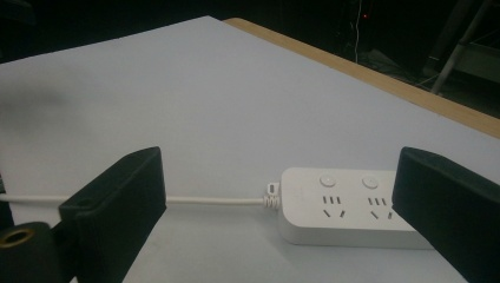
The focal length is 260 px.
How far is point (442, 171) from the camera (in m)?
0.075
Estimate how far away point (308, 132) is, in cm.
35.0
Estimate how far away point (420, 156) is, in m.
0.084
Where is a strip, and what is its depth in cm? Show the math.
Location: (342, 206)
Opposite edges: (347, 245), (350, 168)
Apparent span = sqrt((350 - 347)**2 + (245 - 168)**2) = 77 px
Actual span ~ 7.3 cm
Distance from the camera = focal length * actual span / apparent span = 260 * 7.3 / 77 = 24.6 cm
